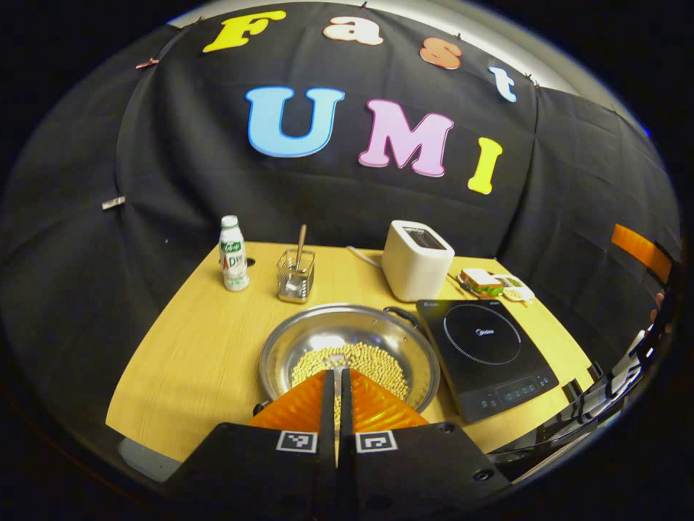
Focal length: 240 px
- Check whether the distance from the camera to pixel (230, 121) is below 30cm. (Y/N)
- N.
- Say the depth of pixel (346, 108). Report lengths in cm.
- 65.4cm.
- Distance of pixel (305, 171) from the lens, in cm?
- 75.8cm.
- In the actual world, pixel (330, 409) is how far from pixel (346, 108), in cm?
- 89.5cm.
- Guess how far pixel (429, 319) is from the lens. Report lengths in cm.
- 44.1cm.
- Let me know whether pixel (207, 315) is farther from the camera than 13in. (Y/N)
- Y.
